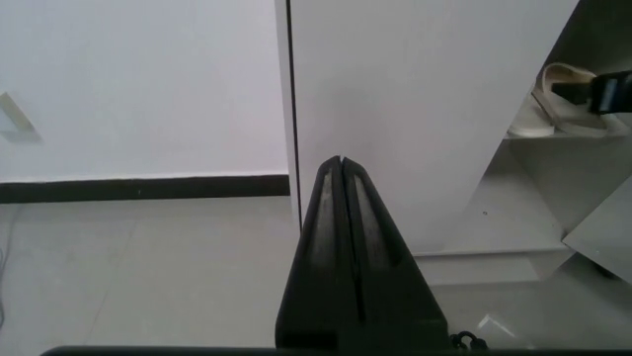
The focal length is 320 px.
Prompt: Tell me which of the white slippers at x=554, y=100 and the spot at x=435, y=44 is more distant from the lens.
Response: the white slippers at x=554, y=100

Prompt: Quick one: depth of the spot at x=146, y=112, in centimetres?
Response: roughly 56.4 cm

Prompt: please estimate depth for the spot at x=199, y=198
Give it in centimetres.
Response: roughly 70.2 cm

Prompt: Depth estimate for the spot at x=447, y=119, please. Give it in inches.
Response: roughly 12.0 in

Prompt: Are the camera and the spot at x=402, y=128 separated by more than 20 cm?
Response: yep

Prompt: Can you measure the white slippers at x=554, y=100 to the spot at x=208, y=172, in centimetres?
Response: roughly 59.9 cm

